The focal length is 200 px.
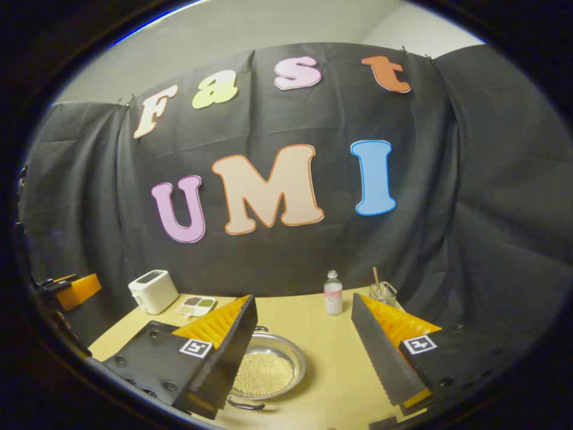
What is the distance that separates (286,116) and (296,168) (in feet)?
0.72

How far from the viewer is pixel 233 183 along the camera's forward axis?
0.64m

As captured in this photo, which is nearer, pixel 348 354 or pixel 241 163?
pixel 348 354

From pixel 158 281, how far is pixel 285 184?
2.268ft

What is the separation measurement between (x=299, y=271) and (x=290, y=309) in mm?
170

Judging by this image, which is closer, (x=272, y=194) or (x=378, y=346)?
(x=378, y=346)

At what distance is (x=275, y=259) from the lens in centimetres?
68.6

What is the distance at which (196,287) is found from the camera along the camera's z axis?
742 mm

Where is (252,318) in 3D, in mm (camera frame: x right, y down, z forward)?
(-27, 85, 121)

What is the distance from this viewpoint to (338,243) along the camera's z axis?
658mm

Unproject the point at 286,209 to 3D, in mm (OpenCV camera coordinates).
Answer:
(1, -22, 644)

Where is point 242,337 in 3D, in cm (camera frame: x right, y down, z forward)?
(-2.9, 8.4, 9.3)

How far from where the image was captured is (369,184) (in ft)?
1.99

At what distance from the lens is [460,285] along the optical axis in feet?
1.66

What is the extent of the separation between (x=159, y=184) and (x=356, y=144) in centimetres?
78.2

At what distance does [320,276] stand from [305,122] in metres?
0.64

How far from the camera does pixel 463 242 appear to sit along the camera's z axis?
1.663 feet

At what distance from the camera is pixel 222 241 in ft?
2.25

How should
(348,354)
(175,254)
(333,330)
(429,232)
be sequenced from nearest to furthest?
1. (348,354)
2. (333,330)
3. (429,232)
4. (175,254)

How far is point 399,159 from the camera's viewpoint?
22.90 inches

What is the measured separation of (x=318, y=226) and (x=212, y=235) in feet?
1.30

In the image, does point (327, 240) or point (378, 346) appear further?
point (327, 240)

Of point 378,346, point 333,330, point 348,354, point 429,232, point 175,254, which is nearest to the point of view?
point 378,346
